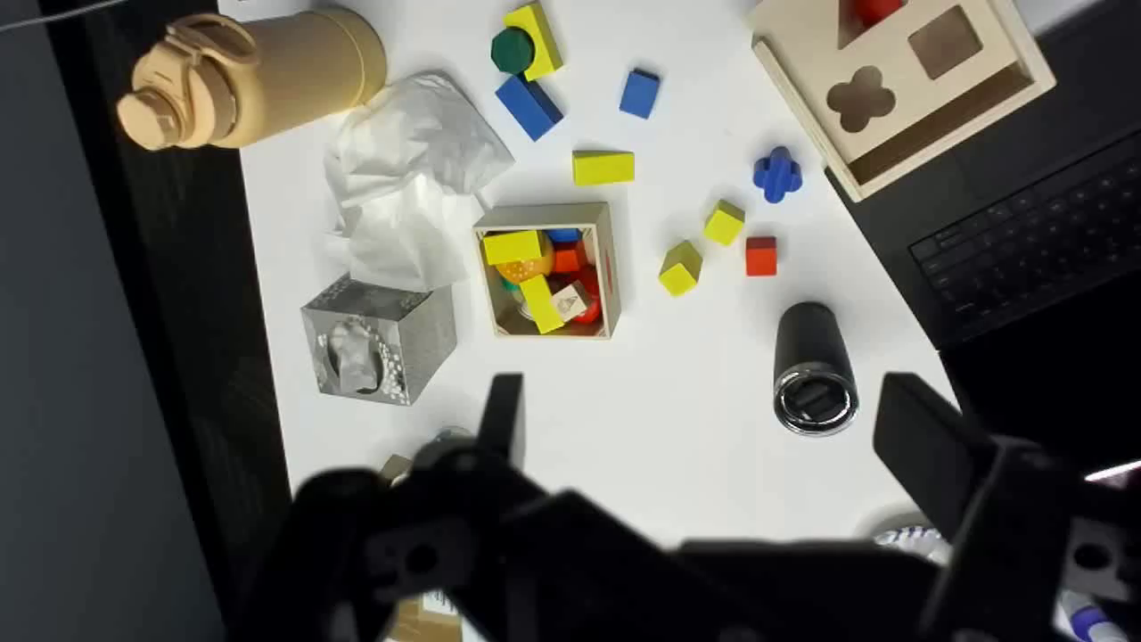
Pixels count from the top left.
Prompt: What's the blk tumbler's width (centimetres)?
Response: 6.4 cm

Prompt: the depth at the blk tumbler (centimetres)?
Response: Roughly 59.2 cm from the viewpoint.

